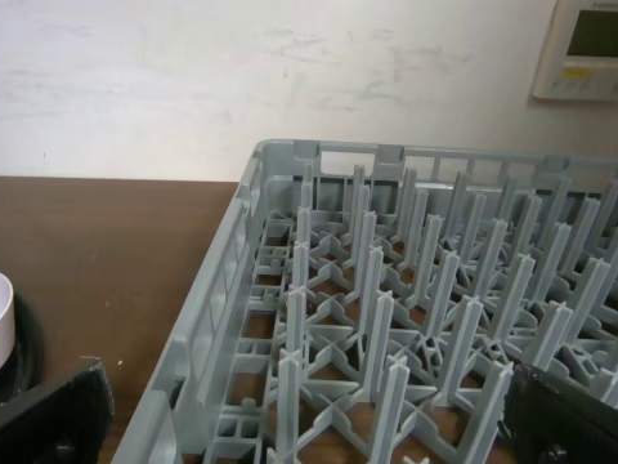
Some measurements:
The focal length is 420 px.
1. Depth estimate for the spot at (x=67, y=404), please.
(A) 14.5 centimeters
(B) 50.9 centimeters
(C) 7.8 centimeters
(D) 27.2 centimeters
C
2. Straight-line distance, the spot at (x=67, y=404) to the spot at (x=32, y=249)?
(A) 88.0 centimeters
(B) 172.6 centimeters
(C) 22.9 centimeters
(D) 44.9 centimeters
D
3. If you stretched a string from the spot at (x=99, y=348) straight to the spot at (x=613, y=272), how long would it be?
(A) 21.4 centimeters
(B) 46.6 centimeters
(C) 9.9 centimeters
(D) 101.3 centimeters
B
